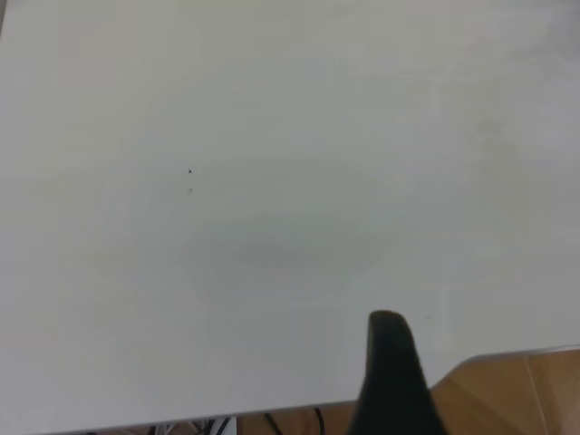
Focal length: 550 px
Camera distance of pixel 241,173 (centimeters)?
53.4

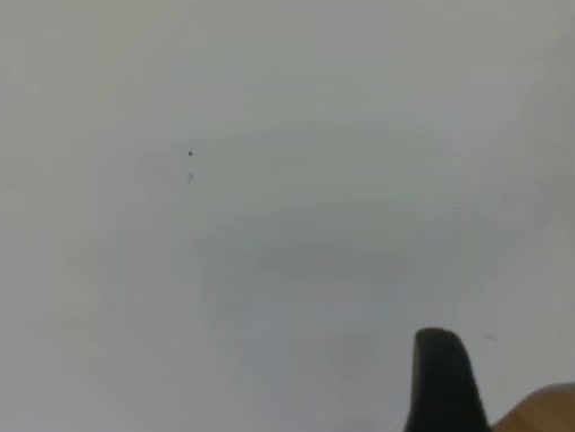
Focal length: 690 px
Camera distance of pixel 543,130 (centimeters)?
52.2

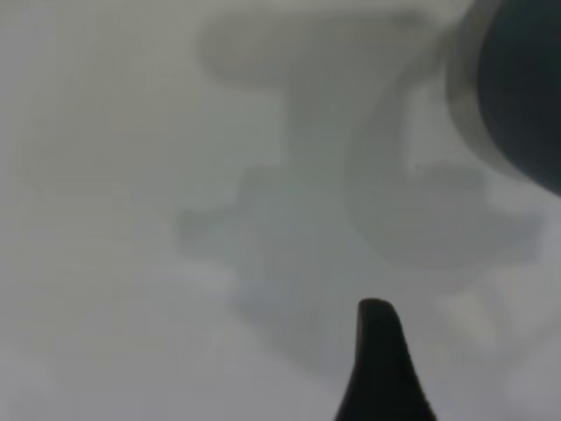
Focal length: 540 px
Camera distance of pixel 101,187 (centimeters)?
23.9

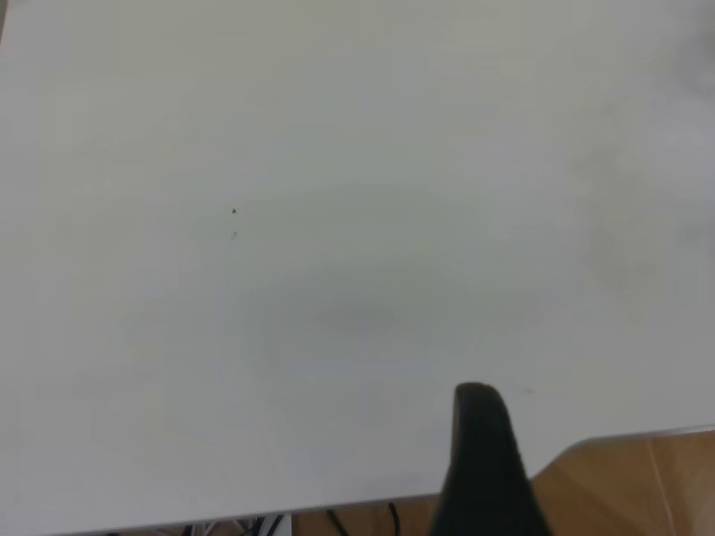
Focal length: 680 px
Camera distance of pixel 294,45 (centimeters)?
60.3

